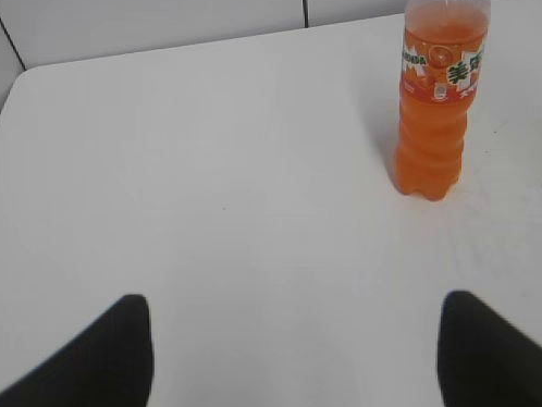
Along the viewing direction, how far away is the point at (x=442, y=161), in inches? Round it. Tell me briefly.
Seen from the camera, the point at (x=442, y=161) lies at a depth of 19 inches.
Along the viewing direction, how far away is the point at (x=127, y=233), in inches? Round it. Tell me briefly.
Seen from the camera, the point at (x=127, y=233) lies at a depth of 21 inches.
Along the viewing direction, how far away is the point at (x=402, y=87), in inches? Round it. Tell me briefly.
Seen from the camera, the point at (x=402, y=87) lies at a depth of 17 inches.
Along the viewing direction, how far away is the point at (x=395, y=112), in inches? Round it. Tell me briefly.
Seen from the camera, the point at (x=395, y=112) lies at a depth of 23 inches.
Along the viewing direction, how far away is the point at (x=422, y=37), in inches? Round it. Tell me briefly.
Seen from the camera, the point at (x=422, y=37) lies at a depth of 15 inches.
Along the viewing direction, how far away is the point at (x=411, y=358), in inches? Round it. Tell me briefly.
Seen from the camera, the point at (x=411, y=358) lies at a depth of 16 inches.
